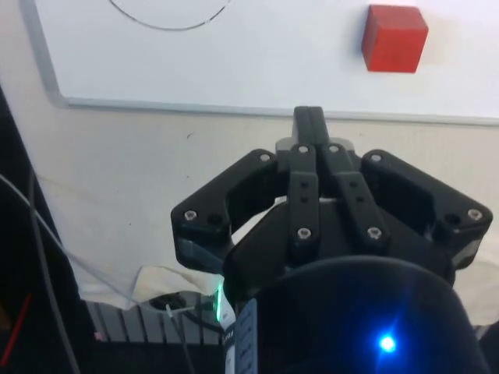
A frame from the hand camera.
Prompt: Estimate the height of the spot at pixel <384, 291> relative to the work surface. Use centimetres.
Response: 43.0

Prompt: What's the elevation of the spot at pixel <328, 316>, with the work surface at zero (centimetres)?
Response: 43.7

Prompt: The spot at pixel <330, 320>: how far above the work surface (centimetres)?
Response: 43.8

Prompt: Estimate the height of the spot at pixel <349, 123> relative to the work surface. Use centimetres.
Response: 0.0

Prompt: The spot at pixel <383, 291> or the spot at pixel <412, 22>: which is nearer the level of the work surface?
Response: spot at pixel <412, 22>

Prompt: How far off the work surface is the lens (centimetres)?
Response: 49.7

